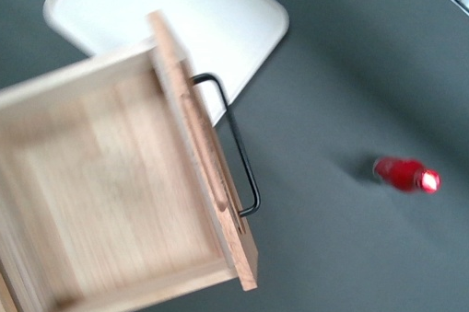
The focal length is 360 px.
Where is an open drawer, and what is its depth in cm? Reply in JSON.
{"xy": [100, 223], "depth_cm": 48.3}
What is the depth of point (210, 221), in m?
0.467
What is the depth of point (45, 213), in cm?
48.4
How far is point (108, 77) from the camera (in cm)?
43.4
